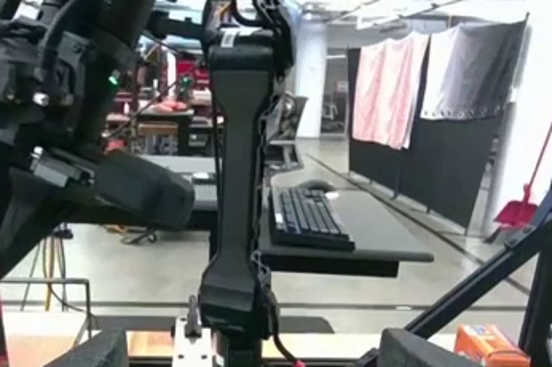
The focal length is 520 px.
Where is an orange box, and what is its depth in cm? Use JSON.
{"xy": [485, 345], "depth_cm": 50.7}
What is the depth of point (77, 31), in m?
0.274
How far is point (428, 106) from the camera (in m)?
4.771
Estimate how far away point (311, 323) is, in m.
2.636
